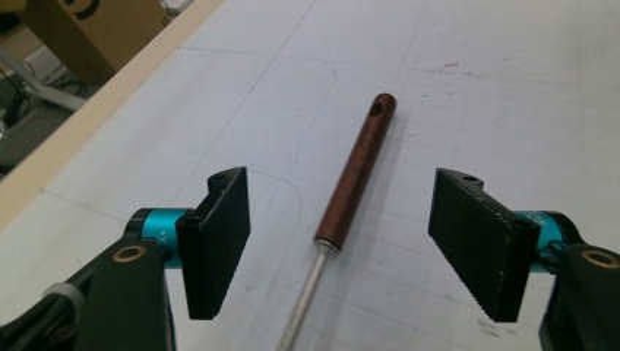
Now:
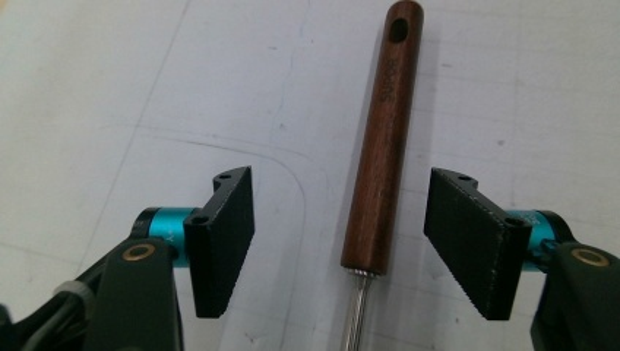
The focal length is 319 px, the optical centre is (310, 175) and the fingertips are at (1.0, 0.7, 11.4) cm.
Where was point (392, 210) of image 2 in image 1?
[351, 210]
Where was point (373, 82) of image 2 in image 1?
[356, 139]
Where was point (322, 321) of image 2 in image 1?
[298, 283]
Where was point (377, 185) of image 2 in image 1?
[344, 193]
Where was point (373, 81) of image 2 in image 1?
[357, 138]
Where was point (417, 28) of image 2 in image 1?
[390, 109]
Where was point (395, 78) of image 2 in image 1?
[368, 135]
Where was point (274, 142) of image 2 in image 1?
[289, 171]
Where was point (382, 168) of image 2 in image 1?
[349, 185]
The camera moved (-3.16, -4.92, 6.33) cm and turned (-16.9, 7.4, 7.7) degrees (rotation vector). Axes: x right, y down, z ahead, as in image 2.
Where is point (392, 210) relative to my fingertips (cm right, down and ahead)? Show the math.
In image 1: (351, 210)
Lens distortion: small
Corrected for the turn = (351, 210) rotated by (16.9, -7.4, -7.7) degrees = (308, 112)
Parallax in y = 112 − 210 = -98 px
Pixels from centre = 112 − 175 = -63 px
Depth = (focal length × move down − pixels from centre × move ahead) ÷ parallax = (319 × (-4.92) − (-63) × 6.33) ÷ (-98) = (-1569.48 − (-398.79)) ÷ (-98) = -1170.69 ÷ (-98) = 11.9 cm
Right of the camera = (x − centre x) × depth ÷ focal length = (392 − 310) × 11.9 ÷ 319 = 3.1 cm
Down from the camera = (y − centre y) × depth ÷ focal length = (210 − 175) × 11.9 ÷ 319 = 1.3 cm
From the fingertips = (right, down, depth) − fingertips = (3.1, 1.3, 11.9) − (1.0, 0.7, 11.4) = (2.1, 0.6, 0.5) cm
Between the fingers? maybe
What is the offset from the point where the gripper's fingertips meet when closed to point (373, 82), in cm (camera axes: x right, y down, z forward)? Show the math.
In image 1: (356, 139)
Lens distortion: small
Corrected for the turn = (356, 139) rotated by (16.9, -7.4, -7.7) degrees = (304, 35)
Parallax in x = 304 − 373 = -69 px
Pixels from centre = 304 − 310 = -6 px
Depth = (focal length × move right − pixels from centre × move ahead) ÷ parallax = (319 × (-3.16) − (-6) × 6.33) ÷ (-69) = (-1008.04 − (-37.98)) ÷ (-69) = -970.06 ÷ (-69) = 14.1 cm
Right of the camera = (x − centre x) × depth ÷ focal length = (373 − 310) × 14.1 ÷ 319 = 2.8 cm
Down from the camera = (y − centre y) × depth ÷ focal length = (82 − 175) × 14.1 ÷ 319 = -4.1 cm
From the fingertips = (right, down, depth) − fingertips = (2.8, -4.1, 14.1) − (1.0, 0.7, 11.4) = (1.8, -4.8, 2.7) cm
Between the fingers? no
